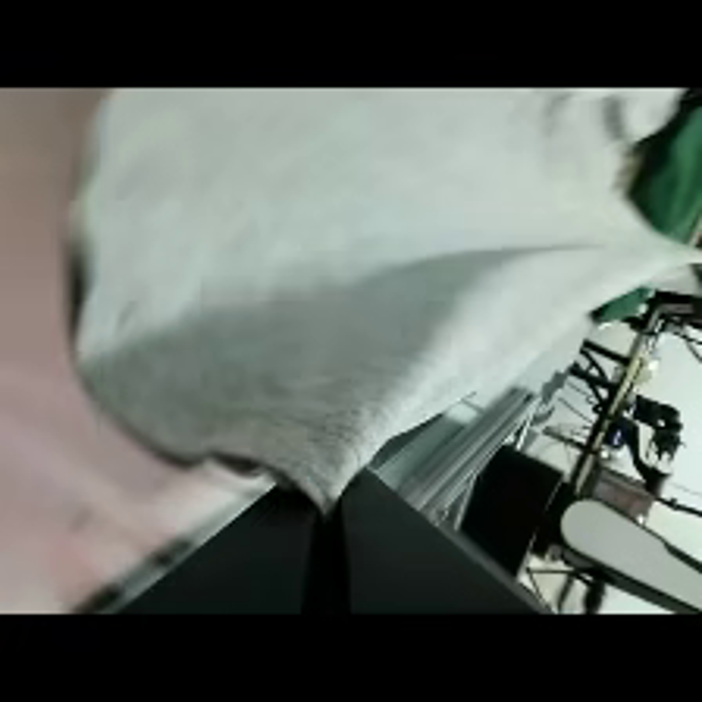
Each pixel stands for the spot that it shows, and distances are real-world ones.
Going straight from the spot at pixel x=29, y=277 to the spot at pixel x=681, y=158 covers 786 mm.
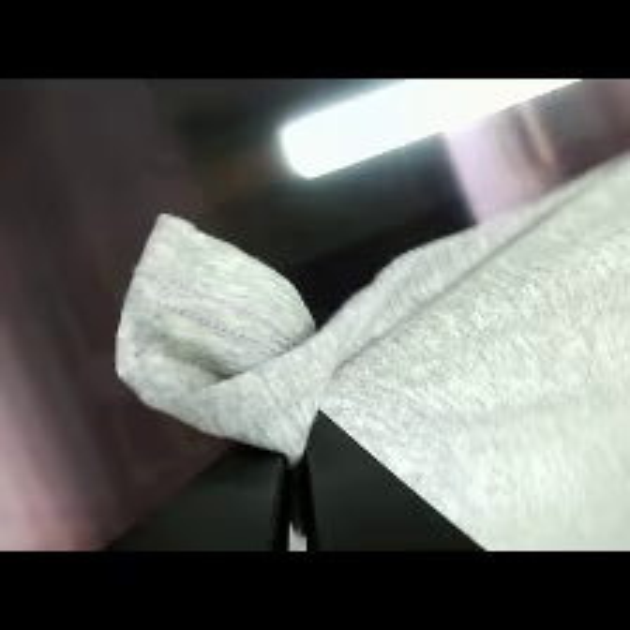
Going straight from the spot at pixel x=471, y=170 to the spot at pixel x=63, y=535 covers 284 mm.
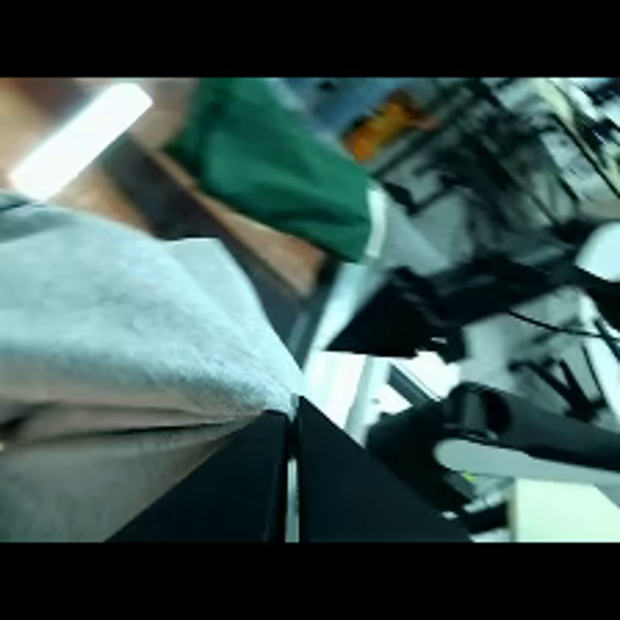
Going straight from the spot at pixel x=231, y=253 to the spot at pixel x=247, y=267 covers 30 mm.
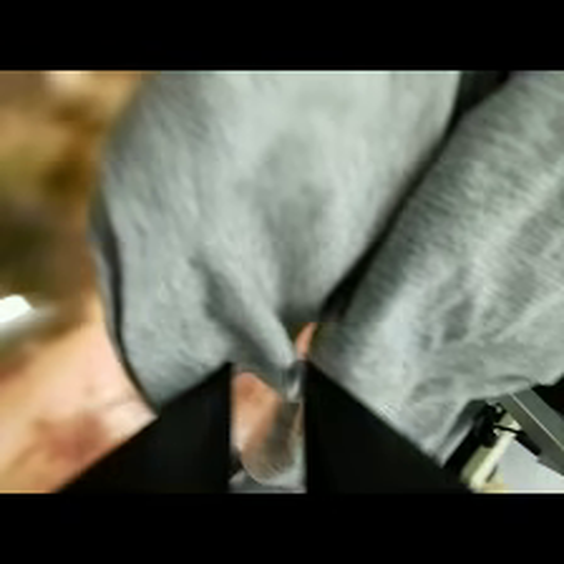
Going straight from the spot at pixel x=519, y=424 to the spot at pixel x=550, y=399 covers 202 mm.
